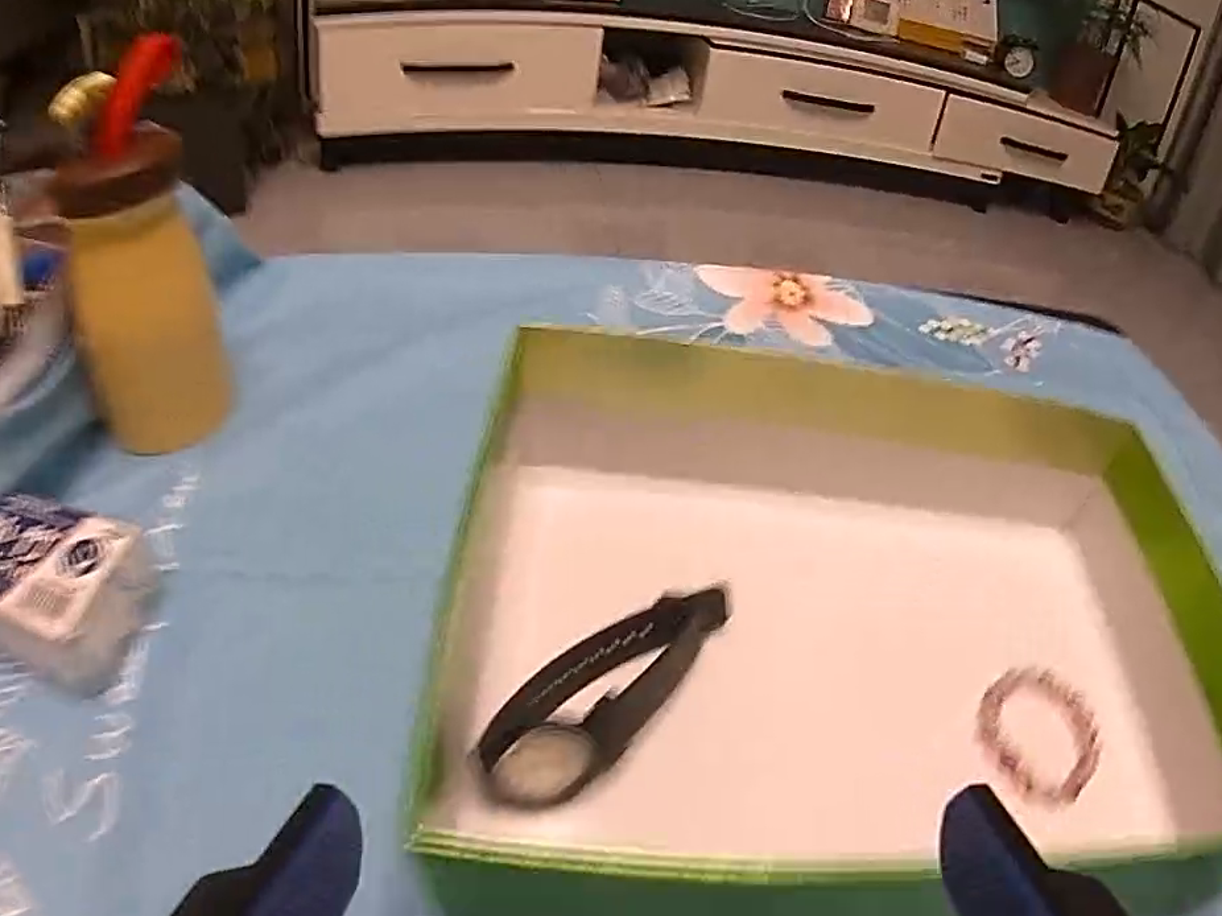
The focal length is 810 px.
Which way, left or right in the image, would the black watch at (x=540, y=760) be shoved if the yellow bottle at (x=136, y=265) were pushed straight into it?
right
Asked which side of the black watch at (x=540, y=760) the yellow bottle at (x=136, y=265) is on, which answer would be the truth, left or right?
left
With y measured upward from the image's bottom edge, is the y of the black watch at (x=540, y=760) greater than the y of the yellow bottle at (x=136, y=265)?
no
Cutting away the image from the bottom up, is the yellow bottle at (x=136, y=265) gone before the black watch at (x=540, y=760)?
no
